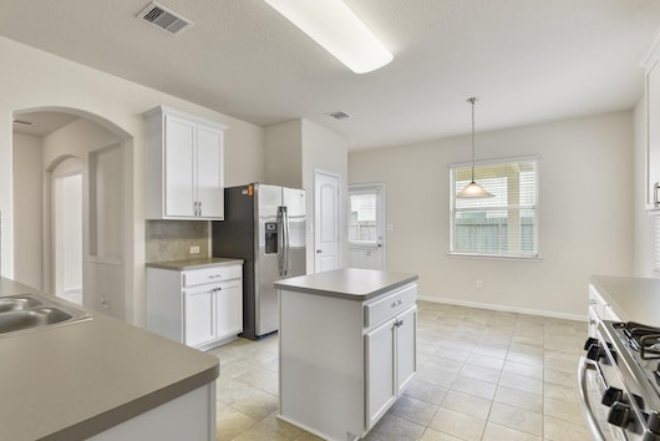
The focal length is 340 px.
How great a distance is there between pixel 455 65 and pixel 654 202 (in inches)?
70.3

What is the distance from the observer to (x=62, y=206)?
16.5 ft

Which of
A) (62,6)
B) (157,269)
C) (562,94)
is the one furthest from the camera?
(562,94)

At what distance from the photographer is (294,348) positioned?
2121 mm

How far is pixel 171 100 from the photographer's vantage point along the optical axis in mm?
3630

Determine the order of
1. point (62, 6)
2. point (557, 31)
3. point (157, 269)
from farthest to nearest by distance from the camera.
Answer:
point (157, 269) > point (557, 31) > point (62, 6)

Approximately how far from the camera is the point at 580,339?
3.94m

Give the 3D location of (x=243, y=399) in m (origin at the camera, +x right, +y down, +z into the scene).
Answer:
(-0.65, 1.32, 2.43)

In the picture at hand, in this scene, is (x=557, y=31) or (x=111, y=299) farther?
(x=111, y=299)

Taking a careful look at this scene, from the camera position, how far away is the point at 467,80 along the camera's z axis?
3475mm

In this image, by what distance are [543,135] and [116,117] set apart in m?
5.36

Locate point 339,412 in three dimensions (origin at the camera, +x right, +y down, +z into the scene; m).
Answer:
(0.05, 1.13, 1.96)

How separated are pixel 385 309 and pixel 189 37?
2437mm

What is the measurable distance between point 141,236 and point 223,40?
2.06 m

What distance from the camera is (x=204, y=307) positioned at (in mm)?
3271

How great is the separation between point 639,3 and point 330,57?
2052 millimetres

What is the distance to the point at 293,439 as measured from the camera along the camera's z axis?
200 centimetres

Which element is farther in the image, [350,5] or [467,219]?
[467,219]

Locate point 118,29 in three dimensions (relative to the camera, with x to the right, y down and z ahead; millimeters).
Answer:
(-1534, -1380, 2372)

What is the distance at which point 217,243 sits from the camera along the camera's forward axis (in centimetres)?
405

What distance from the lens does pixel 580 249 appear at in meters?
4.80

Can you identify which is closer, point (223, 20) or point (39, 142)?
point (223, 20)

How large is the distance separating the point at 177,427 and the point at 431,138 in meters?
5.66
